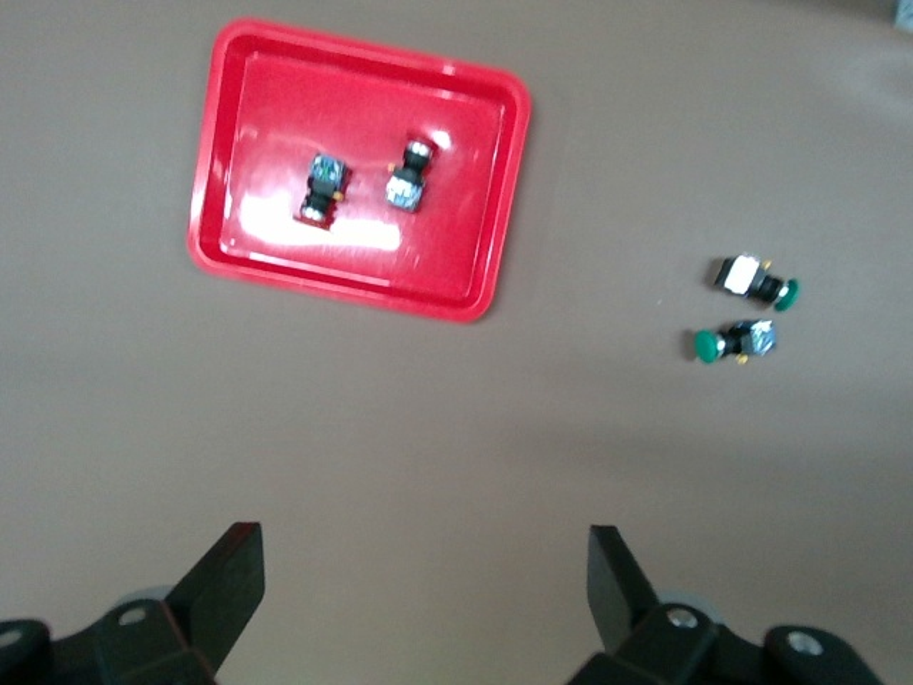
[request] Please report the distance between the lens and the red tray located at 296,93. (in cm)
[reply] approx. 59.7cm
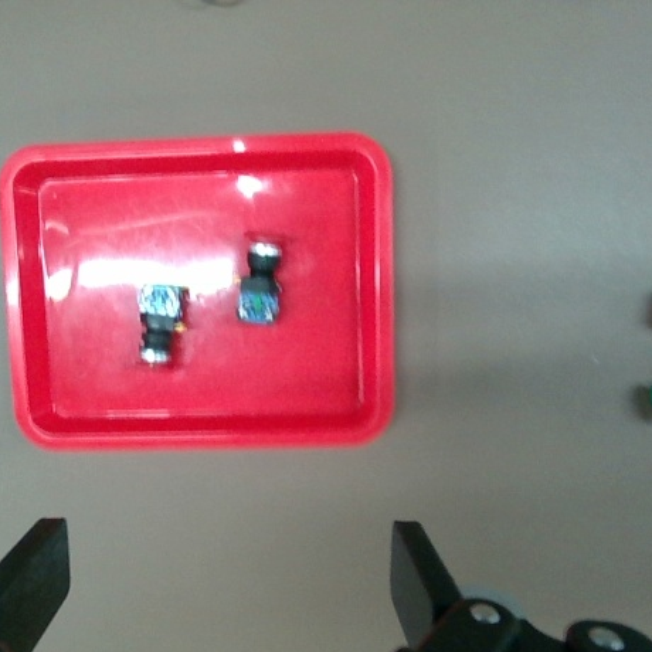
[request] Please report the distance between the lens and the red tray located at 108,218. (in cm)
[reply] approx. 49.3cm
